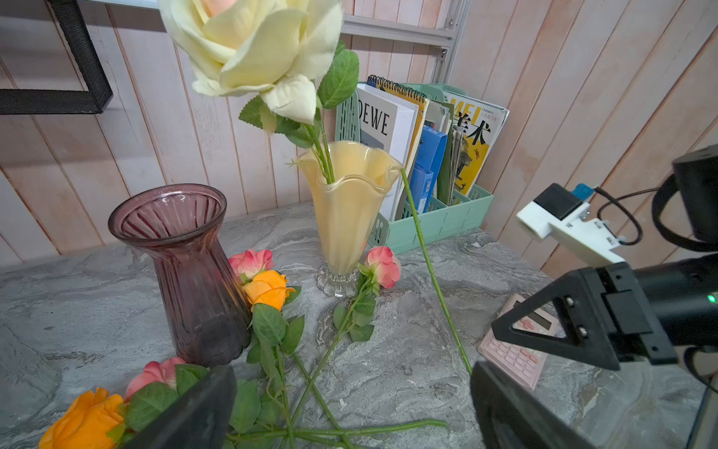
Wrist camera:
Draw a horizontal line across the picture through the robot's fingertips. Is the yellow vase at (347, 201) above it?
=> Yes.
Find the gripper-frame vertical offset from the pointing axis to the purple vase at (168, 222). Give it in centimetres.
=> It's 2.7 cm down.
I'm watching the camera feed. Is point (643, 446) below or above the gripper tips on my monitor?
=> Point (643, 446) appears below the gripper tips in the frame.
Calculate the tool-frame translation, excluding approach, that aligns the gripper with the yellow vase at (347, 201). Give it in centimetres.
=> It's 0.6 cm left and 2.5 cm down in the gripper's frame.
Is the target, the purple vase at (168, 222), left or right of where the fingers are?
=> The purple vase at (168, 222)? left.
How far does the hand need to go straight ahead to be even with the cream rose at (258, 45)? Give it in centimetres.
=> Around 6.8 cm forward.
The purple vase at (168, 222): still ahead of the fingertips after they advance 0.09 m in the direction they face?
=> Yes
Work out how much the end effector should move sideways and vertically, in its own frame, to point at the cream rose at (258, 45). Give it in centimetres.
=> To center the cream rose at (258, 45) on the tool axis, the gripper moves 4.1 cm left and 10.5 cm up.
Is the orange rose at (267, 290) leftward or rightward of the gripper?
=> left
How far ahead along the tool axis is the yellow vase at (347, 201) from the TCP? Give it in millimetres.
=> 231 mm from the fingertips.
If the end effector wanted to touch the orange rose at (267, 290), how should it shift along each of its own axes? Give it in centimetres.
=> Using the gripper's own axes, the move from the fingertips to the orange rose at (267, 290) is 11.9 cm left, 14.3 cm down and 21.7 cm forward.
